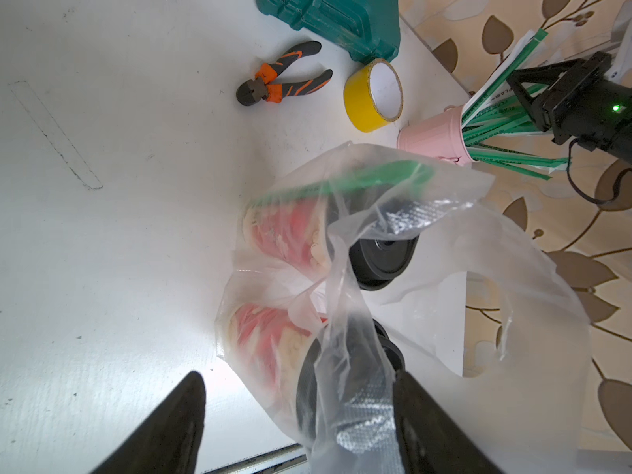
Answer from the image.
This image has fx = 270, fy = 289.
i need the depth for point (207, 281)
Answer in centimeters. Roughly 28.2 cm.
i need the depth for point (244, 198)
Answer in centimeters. Roughly 31.2 cm.
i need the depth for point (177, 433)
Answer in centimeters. Roughly 7.2 cm.
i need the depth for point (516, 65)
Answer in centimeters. Roughly 39.5 cm.
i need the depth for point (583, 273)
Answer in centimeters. Roughly 59.9 cm.
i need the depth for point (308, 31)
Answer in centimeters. Roughly 37.8 cm.
